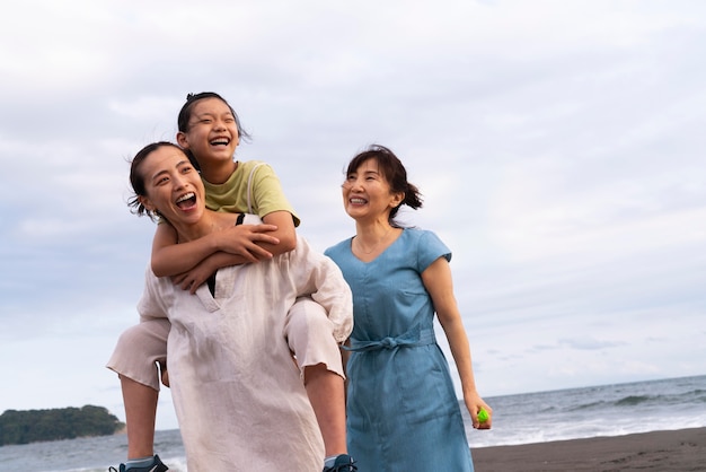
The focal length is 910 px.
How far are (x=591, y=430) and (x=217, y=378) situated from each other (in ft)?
47.9

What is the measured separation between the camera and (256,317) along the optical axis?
2.85 metres

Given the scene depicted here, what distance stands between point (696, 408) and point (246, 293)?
17.7 meters

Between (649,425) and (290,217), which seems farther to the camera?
(649,425)

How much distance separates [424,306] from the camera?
11.9 ft

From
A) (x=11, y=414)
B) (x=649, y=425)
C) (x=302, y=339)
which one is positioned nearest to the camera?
(x=302, y=339)

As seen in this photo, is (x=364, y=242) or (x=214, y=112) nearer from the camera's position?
(x=214, y=112)

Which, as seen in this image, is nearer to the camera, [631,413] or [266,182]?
[266,182]

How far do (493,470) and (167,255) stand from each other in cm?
738

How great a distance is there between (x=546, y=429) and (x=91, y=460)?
14655mm

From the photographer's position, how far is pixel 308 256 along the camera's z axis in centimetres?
291

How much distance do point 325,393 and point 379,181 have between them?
1253 millimetres

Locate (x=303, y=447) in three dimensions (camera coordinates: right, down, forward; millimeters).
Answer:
(-153, 661, 2850)

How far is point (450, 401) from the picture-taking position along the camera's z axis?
11.8 ft

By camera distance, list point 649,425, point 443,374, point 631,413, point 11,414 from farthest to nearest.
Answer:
1. point 11,414
2. point 631,413
3. point 649,425
4. point 443,374

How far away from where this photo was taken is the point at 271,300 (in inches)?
113

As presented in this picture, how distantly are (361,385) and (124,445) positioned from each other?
31.9m

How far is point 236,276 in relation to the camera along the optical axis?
2889 mm

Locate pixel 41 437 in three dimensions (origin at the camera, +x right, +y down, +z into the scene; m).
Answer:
(-18.28, 11.80, 53.44)

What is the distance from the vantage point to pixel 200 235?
117 inches

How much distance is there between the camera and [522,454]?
11.1m

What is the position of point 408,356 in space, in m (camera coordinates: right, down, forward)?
(0.22, 0.47, 3.59)

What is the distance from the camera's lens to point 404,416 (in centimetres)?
355
